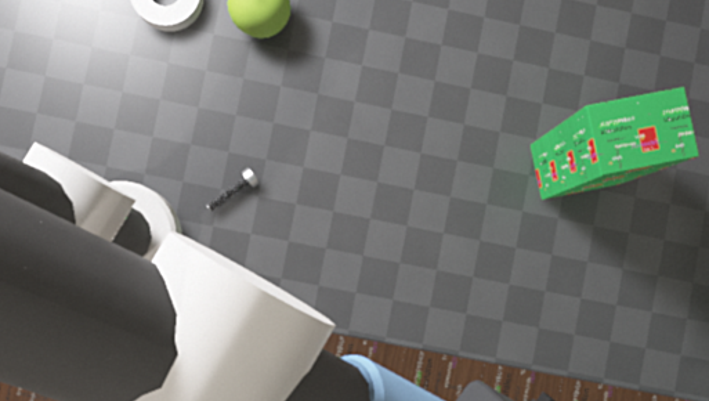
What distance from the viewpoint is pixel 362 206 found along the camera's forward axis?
0.743 metres

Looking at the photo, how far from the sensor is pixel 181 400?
26.5cm

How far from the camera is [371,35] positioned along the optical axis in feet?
2.503

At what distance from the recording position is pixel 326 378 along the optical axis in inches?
12.20

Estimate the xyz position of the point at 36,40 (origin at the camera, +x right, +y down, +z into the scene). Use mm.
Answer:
(-315, -157, 752)

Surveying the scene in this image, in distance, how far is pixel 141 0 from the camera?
740 mm

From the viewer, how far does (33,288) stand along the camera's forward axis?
239 millimetres

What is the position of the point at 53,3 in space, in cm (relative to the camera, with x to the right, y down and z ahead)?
(-29.9, -19.5, 75.7)

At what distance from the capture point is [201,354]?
0.267 m

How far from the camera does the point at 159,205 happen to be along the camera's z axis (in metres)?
0.703
